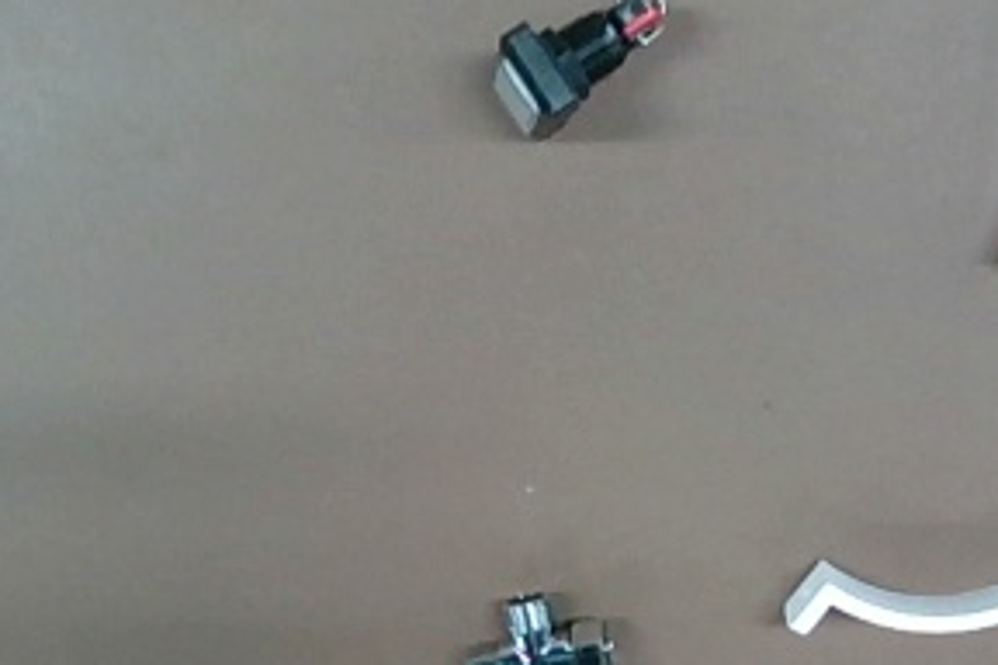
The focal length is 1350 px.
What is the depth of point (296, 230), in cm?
52.1
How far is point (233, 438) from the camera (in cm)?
53.7
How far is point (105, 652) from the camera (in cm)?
55.5
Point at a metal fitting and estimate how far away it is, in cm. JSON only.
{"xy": [545, 652], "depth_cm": 53.8}
